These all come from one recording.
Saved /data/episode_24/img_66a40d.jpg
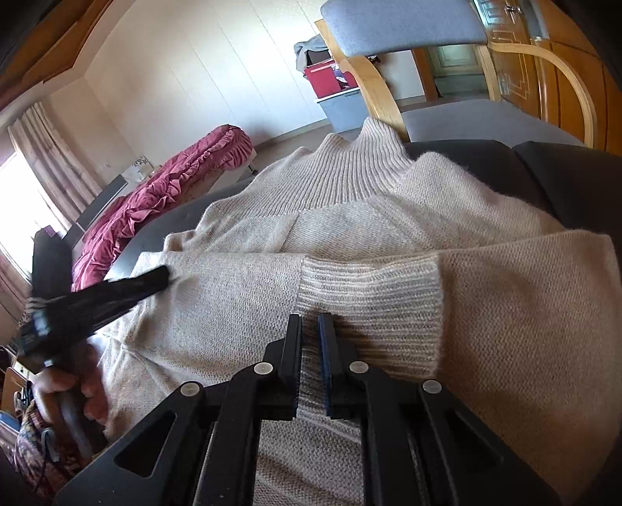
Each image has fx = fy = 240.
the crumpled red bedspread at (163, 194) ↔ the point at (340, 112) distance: 148.4 cm.
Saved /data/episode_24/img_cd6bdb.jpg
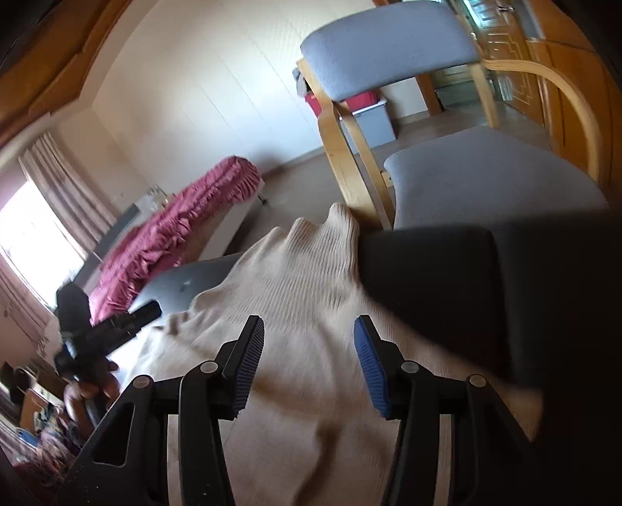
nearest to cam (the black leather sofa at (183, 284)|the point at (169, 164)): The black leather sofa at (183, 284).
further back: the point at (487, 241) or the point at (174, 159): The point at (174, 159).
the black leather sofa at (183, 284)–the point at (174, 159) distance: 299.4 cm.
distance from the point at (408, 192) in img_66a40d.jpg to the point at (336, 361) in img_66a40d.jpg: 13.2 cm.
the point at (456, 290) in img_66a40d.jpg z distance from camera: 9.0 cm.
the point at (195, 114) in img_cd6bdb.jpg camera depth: 215.3 cm.
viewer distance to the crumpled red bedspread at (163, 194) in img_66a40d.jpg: 105.9 cm.
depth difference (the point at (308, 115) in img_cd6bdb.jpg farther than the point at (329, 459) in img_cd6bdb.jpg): 194.2 cm.
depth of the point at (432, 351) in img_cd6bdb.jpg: 13.9 cm.
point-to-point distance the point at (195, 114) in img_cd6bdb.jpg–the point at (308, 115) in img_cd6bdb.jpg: 132.4 cm.
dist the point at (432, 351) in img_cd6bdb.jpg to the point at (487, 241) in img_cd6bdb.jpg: 12.2 cm.
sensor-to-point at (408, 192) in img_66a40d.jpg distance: 15.8 cm.
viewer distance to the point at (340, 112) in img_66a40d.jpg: 168.0 cm.
